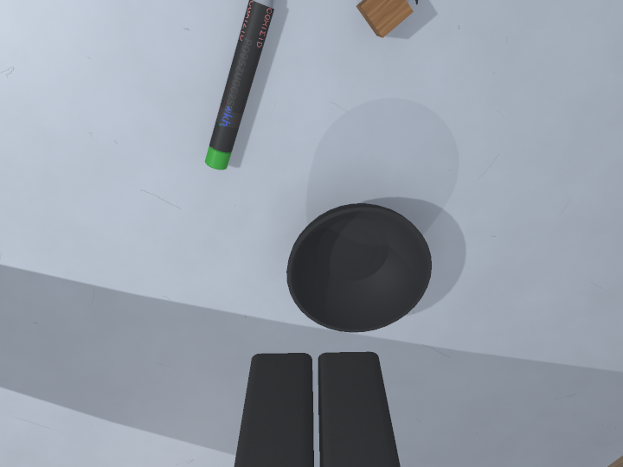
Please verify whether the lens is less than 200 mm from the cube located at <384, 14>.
No
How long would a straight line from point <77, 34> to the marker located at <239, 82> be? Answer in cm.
That's roughly 11.4 cm.
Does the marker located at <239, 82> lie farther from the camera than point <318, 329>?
No
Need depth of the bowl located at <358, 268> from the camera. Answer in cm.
Maybe 39.9 cm.
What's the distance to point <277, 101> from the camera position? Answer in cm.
33.8 cm or so.
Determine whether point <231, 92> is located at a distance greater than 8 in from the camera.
Yes
